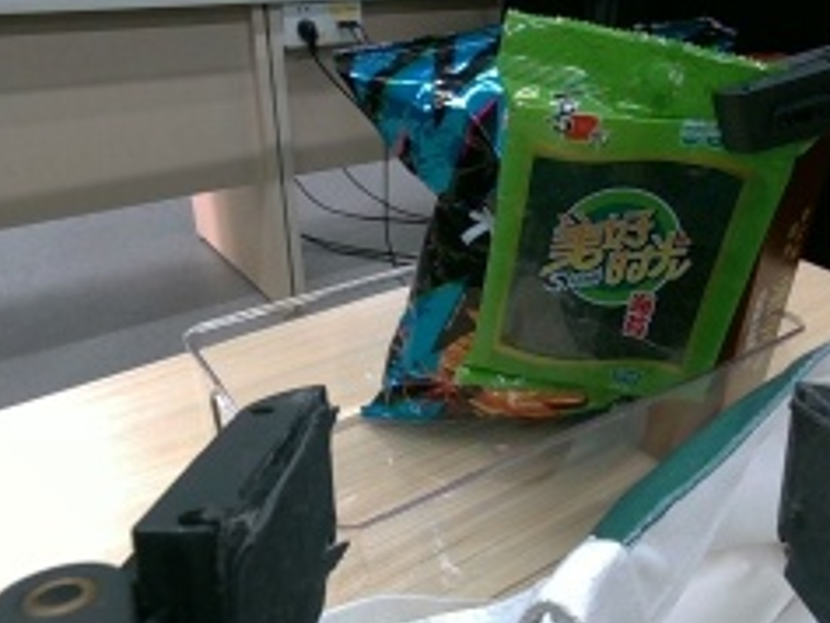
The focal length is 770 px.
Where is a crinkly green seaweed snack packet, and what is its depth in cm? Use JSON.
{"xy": [639, 208], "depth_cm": 29.5}
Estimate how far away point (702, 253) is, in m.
0.306
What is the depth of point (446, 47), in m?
0.328
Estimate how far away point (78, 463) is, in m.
0.374
